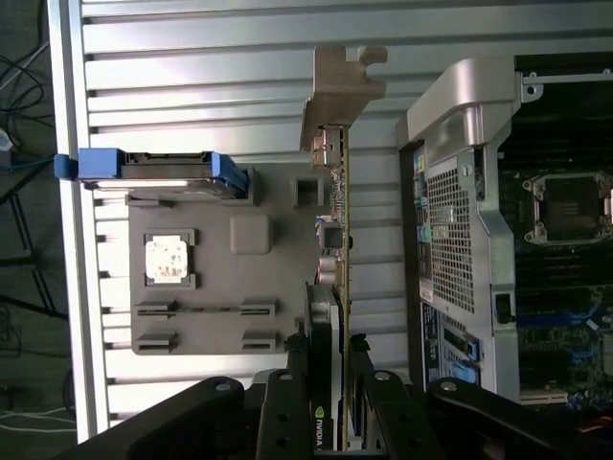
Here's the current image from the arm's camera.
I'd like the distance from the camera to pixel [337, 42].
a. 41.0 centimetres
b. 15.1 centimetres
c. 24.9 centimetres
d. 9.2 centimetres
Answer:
a. 41.0 centimetres
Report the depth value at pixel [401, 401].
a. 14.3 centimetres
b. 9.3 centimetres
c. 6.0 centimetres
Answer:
b. 9.3 centimetres
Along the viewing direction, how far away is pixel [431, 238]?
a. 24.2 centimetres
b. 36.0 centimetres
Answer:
b. 36.0 centimetres
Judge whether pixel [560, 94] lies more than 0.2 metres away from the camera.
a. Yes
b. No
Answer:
a. Yes
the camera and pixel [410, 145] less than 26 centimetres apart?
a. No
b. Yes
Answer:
a. No
